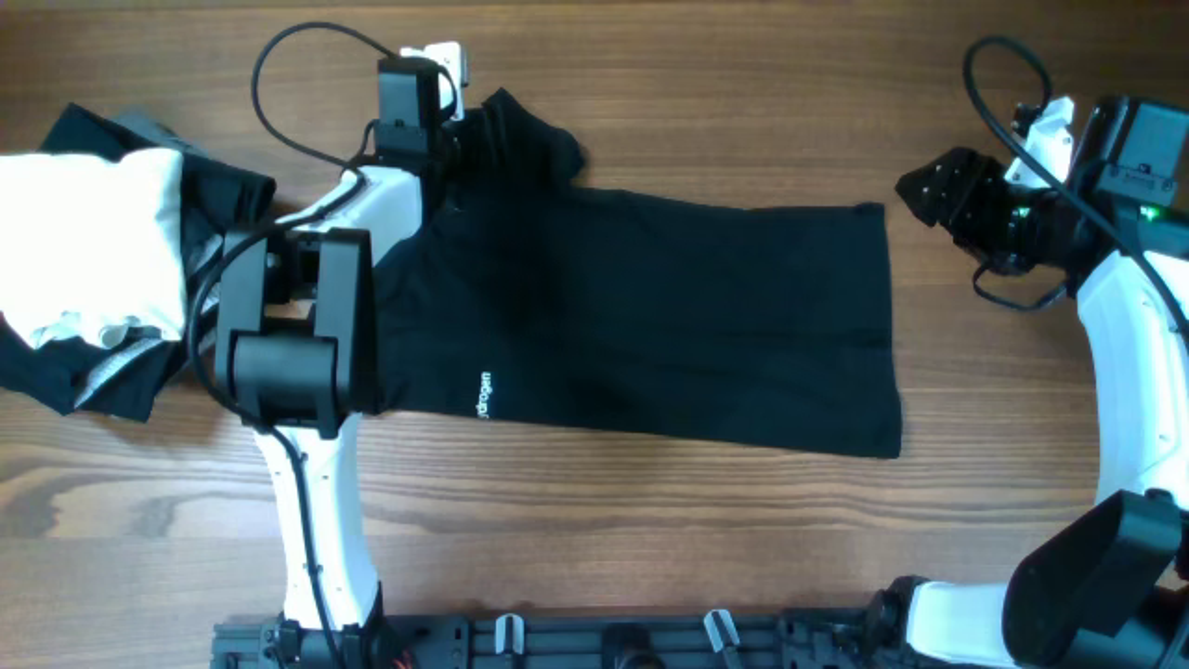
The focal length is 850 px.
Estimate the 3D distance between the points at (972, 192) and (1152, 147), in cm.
13.1
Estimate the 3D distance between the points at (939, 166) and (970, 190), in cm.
5.0
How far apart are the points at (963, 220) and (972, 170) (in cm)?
4.1
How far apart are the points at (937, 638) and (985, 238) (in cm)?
31.8
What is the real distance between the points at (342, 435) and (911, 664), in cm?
52.1
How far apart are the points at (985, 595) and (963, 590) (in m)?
0.04
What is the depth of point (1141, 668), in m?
0.44
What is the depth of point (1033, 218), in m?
0.65
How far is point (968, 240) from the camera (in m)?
0.69
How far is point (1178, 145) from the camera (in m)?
0.57
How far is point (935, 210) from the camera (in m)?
0.71
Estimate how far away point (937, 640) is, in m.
0.63
